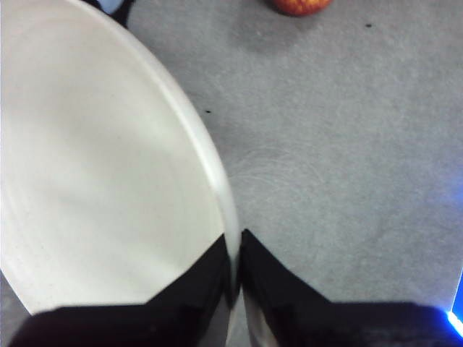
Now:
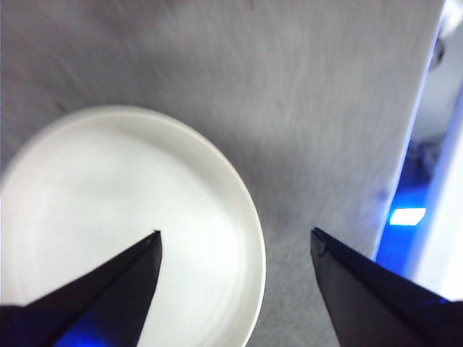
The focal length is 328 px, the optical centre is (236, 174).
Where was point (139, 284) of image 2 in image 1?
on the gripper
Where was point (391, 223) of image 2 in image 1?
out of view
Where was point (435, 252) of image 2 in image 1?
out of view
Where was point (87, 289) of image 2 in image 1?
on the gripper
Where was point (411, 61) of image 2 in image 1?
out of view
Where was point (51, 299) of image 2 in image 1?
on the gripper
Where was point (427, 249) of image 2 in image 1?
out of view
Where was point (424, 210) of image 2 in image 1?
out of view
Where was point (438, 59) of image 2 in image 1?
out of view
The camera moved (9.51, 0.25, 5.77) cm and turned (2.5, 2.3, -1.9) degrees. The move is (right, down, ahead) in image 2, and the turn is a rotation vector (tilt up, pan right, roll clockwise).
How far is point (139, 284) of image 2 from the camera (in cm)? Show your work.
Match in image 1: it moves with the camera, so can't triangulate
Depth by eye ≈ 10.6 cm
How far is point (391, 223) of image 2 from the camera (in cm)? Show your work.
Match in image 1: out of view, so can't triangulate
Depth by eye ≈ 23.2 cm
